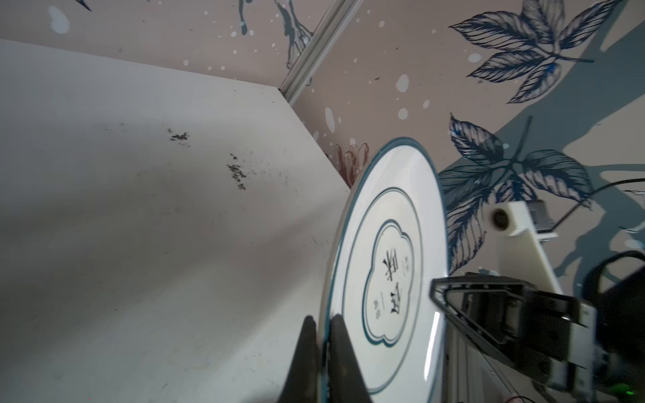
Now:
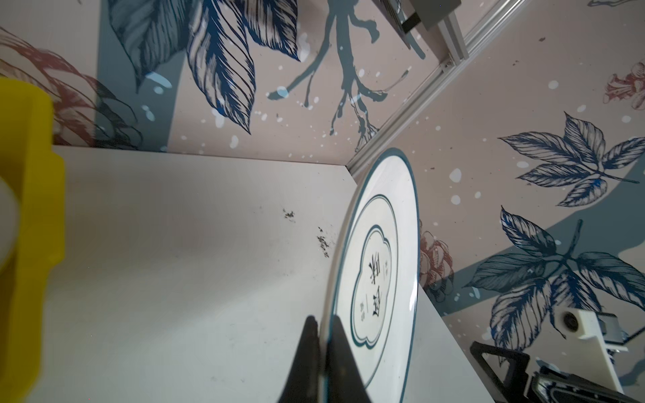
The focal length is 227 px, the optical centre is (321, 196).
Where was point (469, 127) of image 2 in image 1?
[416, 16]
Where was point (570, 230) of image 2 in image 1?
[518, 130]
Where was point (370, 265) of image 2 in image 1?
moved
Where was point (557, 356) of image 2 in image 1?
[498, 262]
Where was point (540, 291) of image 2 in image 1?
[486, 202]
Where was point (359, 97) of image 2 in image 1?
out of view
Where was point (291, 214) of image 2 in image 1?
[183, 136]
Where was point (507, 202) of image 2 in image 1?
[456, 108]
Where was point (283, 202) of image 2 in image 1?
[168, 120]
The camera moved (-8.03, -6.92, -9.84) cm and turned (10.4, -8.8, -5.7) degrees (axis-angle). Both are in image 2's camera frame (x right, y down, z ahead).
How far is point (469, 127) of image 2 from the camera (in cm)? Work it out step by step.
Match in image 1: (416, 16)
Lens distortion: small, but non-square pixels can throw off triangulation
Depth by eye: about 58.5 cm
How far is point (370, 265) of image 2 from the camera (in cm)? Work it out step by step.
Match in image 1: it moved, so can't triangulate
Depth by eye: about 14.7 cm
